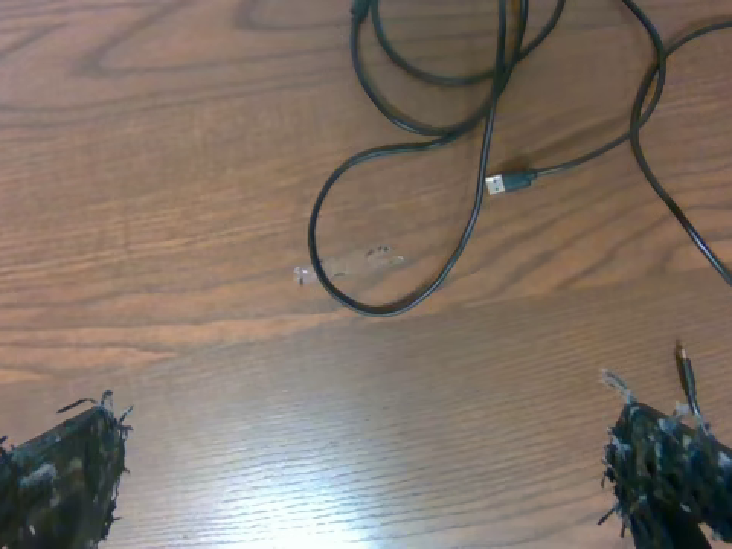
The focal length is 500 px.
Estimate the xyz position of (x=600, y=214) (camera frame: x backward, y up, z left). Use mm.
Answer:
(-363, 44, -170)

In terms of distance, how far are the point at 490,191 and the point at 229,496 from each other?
293 mm

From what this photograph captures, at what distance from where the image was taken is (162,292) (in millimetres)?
375

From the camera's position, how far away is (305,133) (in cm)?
38.2

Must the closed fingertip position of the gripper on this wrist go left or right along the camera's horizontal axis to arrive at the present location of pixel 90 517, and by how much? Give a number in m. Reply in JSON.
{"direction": "left", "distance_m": 0.046}

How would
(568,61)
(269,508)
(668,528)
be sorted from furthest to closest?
(568,61) → (269,508) → (668,528)

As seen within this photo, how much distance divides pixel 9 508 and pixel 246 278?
1.015 feet

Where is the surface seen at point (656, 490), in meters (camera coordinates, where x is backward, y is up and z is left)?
(-0.078, -0.034, -0.045)

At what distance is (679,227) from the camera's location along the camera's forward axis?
14.14 inches

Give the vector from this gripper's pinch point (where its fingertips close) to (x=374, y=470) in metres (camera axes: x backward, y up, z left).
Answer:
(-0.258, -0.105, -0.008)

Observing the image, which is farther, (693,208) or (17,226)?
(17,226)

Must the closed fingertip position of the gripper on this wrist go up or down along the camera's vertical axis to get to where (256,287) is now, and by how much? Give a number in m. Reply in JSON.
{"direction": "up", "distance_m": 0.025}

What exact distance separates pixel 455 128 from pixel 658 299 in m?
0.191

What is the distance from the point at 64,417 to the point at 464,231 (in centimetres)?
33.3

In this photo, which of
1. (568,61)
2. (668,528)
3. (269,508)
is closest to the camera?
(668,528)

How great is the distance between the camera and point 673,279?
35.6 centimetres

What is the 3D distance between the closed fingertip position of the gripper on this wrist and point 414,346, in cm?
26.9

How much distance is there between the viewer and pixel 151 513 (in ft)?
1.173

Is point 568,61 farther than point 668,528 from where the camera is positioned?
Yes

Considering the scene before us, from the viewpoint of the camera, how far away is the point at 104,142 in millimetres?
390

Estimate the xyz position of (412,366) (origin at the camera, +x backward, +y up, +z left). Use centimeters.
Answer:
(-35.9, -6.6, -3.3)

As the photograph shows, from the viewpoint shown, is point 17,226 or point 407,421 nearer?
point 407,421

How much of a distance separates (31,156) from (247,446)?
0.291m

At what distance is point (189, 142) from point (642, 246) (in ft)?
1.148

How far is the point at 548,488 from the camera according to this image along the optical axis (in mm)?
345

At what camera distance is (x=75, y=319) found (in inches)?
14.81

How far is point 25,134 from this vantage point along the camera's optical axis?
395 mm
